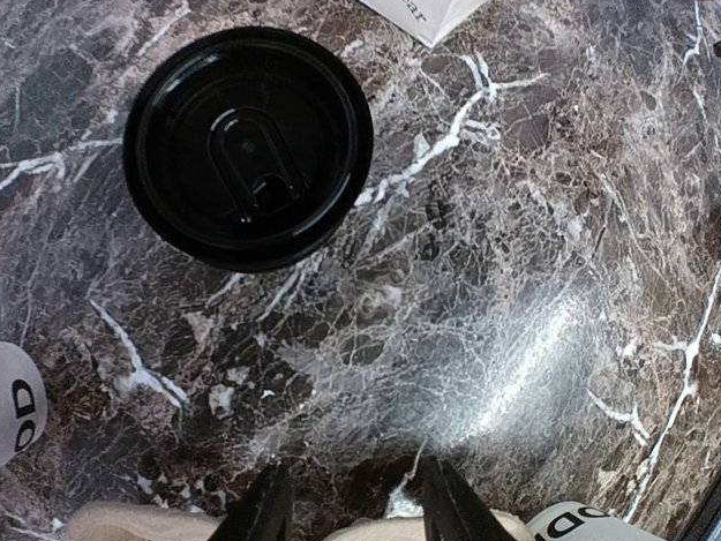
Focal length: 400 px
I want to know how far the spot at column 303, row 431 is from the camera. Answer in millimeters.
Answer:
172 mm
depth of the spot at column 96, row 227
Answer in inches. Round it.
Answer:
7 in
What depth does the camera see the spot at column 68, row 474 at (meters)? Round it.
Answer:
0.15 m
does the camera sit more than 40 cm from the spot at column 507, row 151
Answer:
No
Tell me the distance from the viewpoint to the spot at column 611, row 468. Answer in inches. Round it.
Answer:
7 in
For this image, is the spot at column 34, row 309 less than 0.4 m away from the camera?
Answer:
Yes
